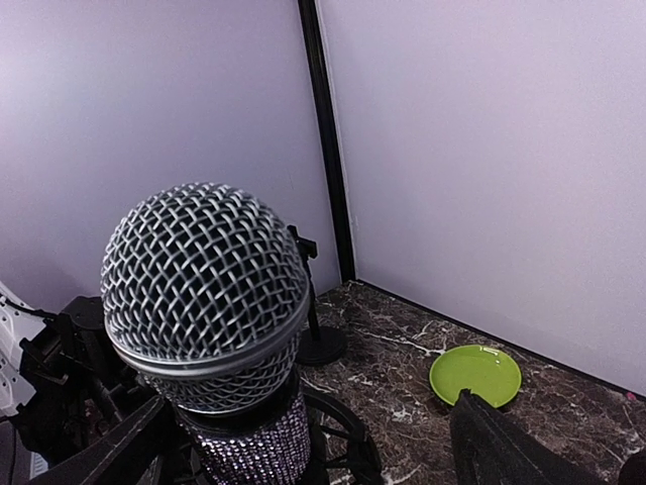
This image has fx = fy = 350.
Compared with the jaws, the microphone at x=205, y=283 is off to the left.
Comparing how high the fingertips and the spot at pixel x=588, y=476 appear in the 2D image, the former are higher.
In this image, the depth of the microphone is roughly 6.5 centimeters.
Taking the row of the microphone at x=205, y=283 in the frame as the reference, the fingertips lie below it.
